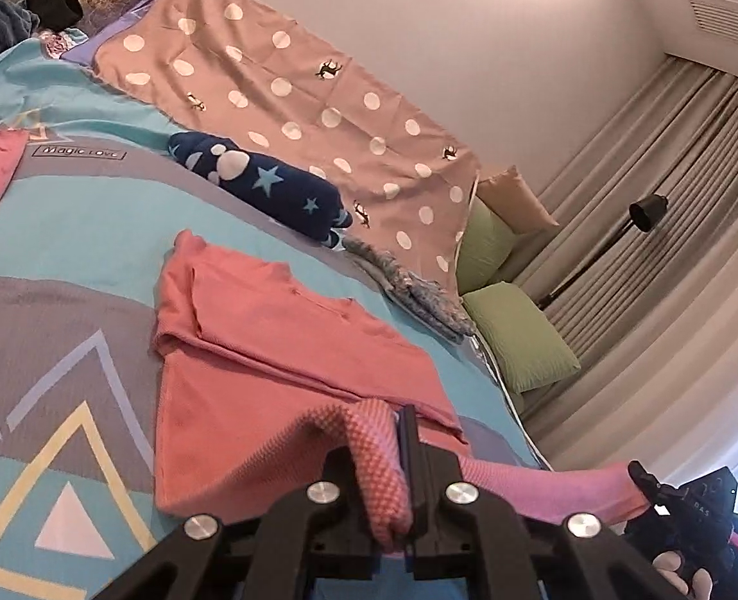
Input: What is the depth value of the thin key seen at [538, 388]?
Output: Thin key not visible.
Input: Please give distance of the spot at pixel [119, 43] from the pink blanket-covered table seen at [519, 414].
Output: Not visible.
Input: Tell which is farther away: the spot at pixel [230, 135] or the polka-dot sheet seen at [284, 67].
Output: The polka-dot sheet seen at [284, 67].
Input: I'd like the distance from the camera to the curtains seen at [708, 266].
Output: 1097 millimetres.
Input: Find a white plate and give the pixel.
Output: Not in the image.
